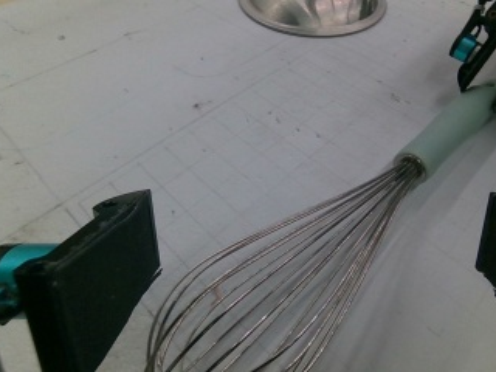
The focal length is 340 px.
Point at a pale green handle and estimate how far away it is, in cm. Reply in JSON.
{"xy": [462, 118], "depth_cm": 21.3}
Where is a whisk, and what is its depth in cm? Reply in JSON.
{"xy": [253, 312], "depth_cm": 15.8}
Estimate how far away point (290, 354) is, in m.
0.148
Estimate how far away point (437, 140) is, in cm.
19.9
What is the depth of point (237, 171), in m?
0.207
